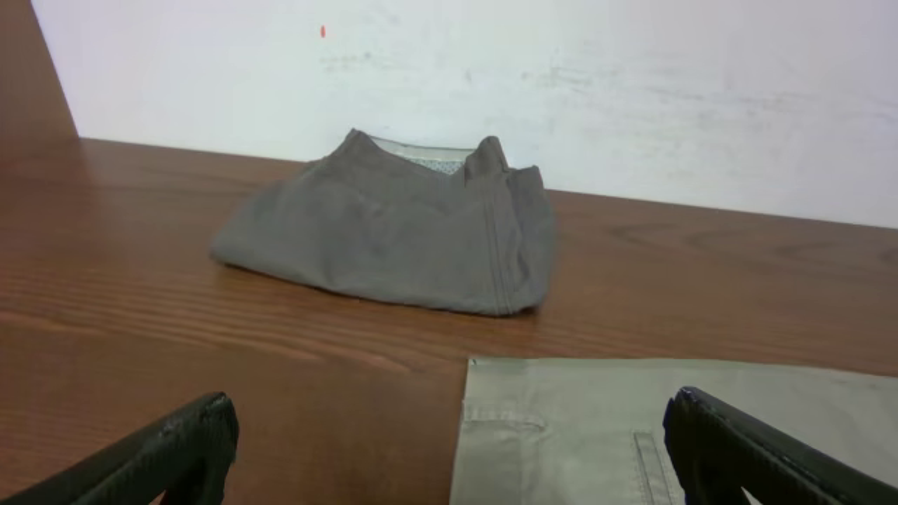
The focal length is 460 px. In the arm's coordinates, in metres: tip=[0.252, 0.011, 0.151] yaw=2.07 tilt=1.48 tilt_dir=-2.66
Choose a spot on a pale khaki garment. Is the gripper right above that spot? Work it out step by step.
Pale khaki garment: at (563, 432)
Spot straight below the gripper: below the image
Offset right in the image ~ 0.090 m
Offset up in the image ~ 0.124 m
Image right, in the arm's axes = (cos(yaw), sin(yaw)) = (cos(2.07), sin(2.07)) = (-0.479, 0.878)
Image up, in the arm's axes = (-sin(yaw), cos(yaw)) = (-0.878, -0.479)
Move = offset right * image right + offset up * image up = 0.090 * (-0.479, 0.878) + 0.124 * (-0.878, -0.479) = (-0.152, 0.020) m
Goal = tip + move = (0.252, 0.011) + (-0.152, 0.020) = (0.100, 0.031) m
Distance to move = sqrt((-0.152)**2 + 0.020**2) = 0.153 m
Lined up (within 0.02 m)? 0.153 >= 0.02, so no
